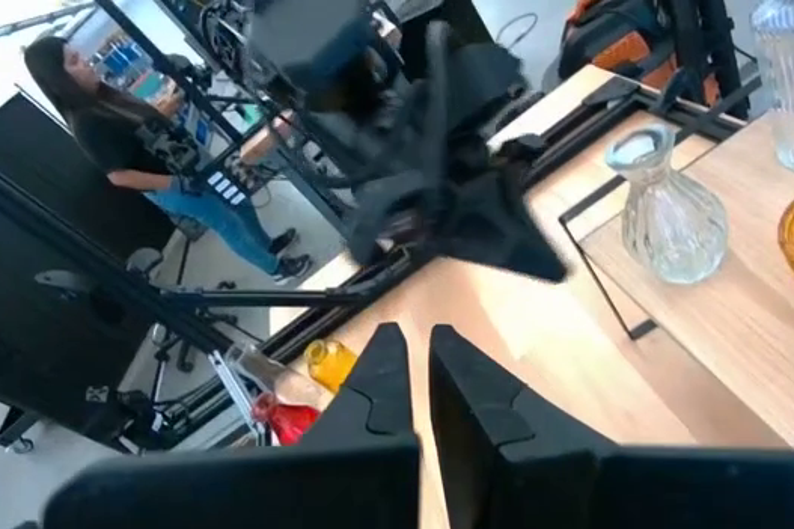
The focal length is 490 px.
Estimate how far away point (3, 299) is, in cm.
242.6
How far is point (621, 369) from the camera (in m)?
0.474
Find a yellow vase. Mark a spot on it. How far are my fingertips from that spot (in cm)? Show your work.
Where the fingertips would meet: pixel (421, 351), depth: about 10.9 cm
Yellow vase: pixel (330, 356), depth: about 64.8 cm
Forward = object depth - fingertip depth = 64.8 - 10.9 = 53.9 cm
Right of the fingertips: about -6.7 cm
Down from the fingertips: about 9.8 cm
Total distance = sqrt(forward^2 + right^2 + down^2) = sqrt(53.9^2 + (-6.7)^2 + 9.8^2) = 55.2 cm
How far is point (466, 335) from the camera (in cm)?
62.9
